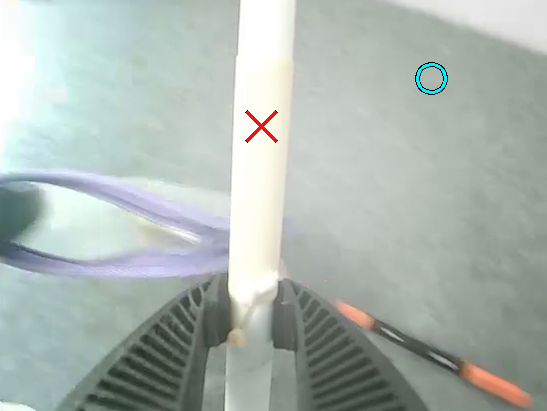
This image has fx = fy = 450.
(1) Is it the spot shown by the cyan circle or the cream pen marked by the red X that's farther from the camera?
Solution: The spot shown by the cyan circle.
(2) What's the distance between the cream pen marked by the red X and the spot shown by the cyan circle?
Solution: About 38.0 cm.
